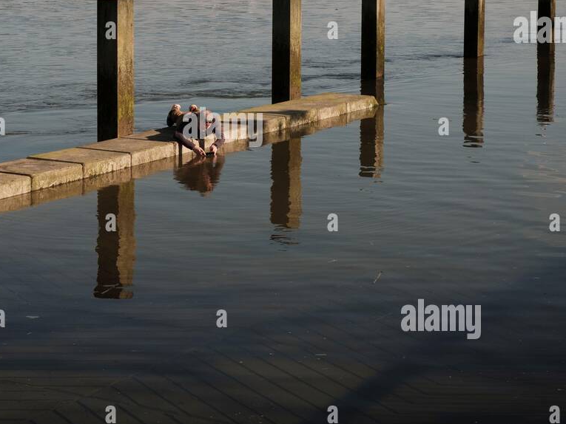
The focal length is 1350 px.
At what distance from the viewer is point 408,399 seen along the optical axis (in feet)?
23.6

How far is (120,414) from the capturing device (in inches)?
270

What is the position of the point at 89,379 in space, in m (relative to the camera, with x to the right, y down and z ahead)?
(-1.05, 0.91, 7.31)

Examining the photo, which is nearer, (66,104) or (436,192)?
(436,192)

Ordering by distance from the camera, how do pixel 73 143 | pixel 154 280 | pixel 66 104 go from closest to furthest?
pixel 154 280
pixel 73 143
pixel 66 104

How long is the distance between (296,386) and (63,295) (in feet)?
7.39

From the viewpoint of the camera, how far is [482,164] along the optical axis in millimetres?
13854

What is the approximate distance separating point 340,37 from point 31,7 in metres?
10.5

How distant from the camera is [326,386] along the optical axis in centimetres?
735

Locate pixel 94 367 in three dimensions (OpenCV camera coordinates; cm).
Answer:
(-105, 87, 751)

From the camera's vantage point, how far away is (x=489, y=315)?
8.66 m

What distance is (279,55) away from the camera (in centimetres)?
1675

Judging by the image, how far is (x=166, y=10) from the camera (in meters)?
34.5

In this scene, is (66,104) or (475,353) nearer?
(475,353)

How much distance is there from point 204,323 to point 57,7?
28160 mm

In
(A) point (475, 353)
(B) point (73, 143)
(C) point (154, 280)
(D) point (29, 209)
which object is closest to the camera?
(A) point (475, 353)

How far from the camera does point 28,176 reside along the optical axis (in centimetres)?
1185

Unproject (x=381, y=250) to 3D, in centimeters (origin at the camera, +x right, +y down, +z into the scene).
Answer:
(74, 29, 1025)

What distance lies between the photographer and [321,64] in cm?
2444

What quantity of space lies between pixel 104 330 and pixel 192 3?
96.5ft

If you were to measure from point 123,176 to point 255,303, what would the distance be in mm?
4297

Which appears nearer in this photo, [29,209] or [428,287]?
[428,287]

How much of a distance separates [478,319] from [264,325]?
1.36 metres
